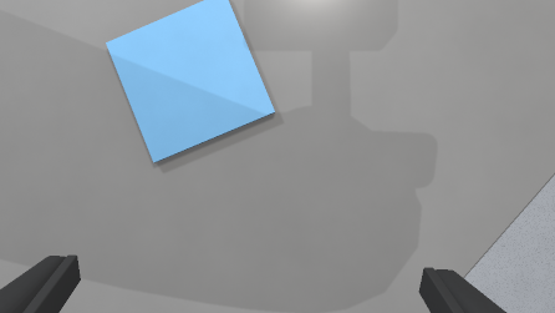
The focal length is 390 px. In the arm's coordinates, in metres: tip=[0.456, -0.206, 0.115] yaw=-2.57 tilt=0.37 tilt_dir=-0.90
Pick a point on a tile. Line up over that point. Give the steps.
Tile: pixel (189, 77)
Spot straight below the gripper: (262, 196)
Gap right in the picture: about -0.056 m
Gap up in the picture: about 0.085 m
Picture right, in the arm's axes = (cos(yaw), sin(yaw)) = (cos(-2.57), sin(-2.57)) = (-0.841, -0.541)
Picture up, in the arm's axes = (-sin(yaw), cos(yaw)) = (0.541, -0.841)
Move = gap right * picture right + gap up * picture up = -0.056 * (-0.841, -0.541) + 0.085 * (0.541, -0.841) = (0.093, -0.041) m
New position = tip + move = (0.456, -0.206) + (0.093, -0.041) = (0.549, -0.247) m
Distance to move = sqrt(0.093^2 + (-0.041)^2) = 0.102 m
Already lined up (within 0.02 m)? 0.102 >= 0.02, so no
